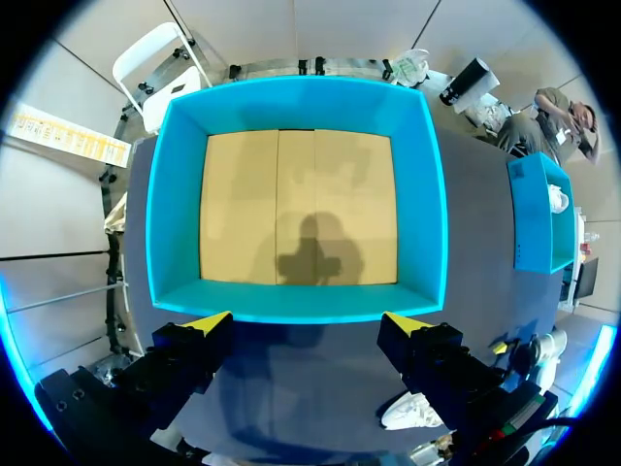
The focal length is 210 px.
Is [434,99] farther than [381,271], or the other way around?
[434,99]

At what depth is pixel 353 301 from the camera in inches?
9.99

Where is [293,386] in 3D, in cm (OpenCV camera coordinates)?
(-3.2, 30.9, 34.3)

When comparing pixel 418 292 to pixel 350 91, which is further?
pixel 418 292

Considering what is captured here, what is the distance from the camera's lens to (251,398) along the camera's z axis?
342 mm

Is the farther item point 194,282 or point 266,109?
point 194,282

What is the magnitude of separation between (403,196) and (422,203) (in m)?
0.07

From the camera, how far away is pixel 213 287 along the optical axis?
0.29 meters

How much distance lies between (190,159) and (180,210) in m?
0.09

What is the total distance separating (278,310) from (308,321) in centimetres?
3.9

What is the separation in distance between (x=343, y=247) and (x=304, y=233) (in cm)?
7.0

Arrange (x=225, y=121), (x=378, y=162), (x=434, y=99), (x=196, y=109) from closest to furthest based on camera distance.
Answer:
(x=196, y=109) → (x=225, y=121) → (x=378, y=162) → (x=434, y=99)

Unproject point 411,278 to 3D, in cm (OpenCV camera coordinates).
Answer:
(16.0, 6.3, 28.6)

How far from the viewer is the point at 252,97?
236 millimetres

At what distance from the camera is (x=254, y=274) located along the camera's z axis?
13.31 inches

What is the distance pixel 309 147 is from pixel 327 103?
9.5 centimetres

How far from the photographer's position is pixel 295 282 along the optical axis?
33.9cm

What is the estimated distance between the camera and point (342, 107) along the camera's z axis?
26.4 cm

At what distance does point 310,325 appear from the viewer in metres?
0.34

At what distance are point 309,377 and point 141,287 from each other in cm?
41.6

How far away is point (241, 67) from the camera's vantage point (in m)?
1.15

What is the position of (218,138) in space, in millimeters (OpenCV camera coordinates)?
(-174, -192, 337)

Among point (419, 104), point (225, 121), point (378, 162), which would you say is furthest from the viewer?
point (378, 162)
